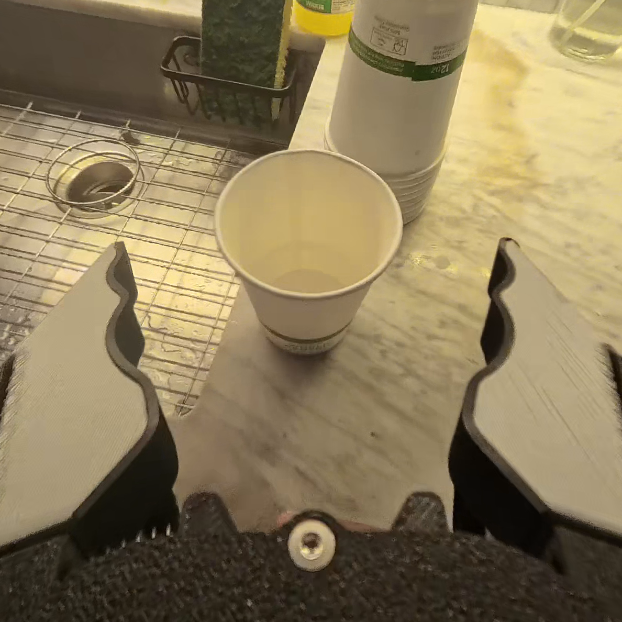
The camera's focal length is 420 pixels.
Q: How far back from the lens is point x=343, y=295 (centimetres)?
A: It's about 18.2 centimetres away.
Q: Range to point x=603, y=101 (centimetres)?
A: That's 40.6 centimetres.
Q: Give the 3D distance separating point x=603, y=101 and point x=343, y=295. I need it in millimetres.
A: Somewhere around 416 millimetres.
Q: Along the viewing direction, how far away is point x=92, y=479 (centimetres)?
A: 6.6 centimetres, roughly.
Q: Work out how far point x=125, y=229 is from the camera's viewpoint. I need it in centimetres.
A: The depth is 53.8 centimetres.
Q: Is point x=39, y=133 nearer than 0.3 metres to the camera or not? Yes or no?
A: No.
